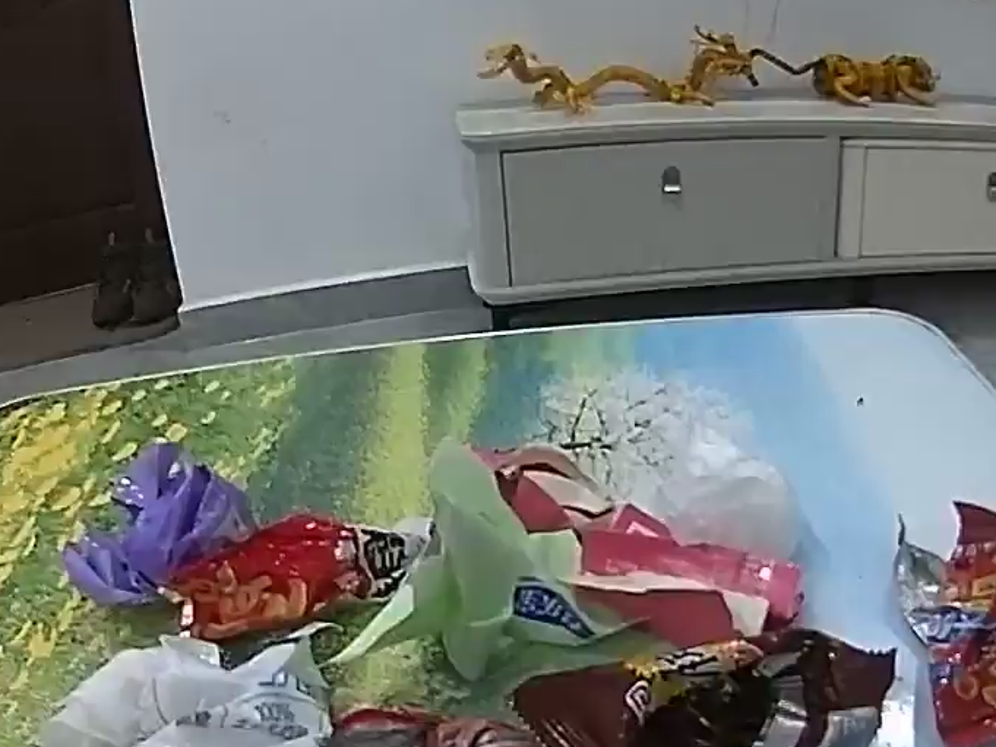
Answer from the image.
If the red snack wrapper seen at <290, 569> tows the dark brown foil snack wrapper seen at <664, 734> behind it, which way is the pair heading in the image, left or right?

Left.

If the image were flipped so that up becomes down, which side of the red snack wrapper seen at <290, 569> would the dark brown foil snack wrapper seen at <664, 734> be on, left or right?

Right.

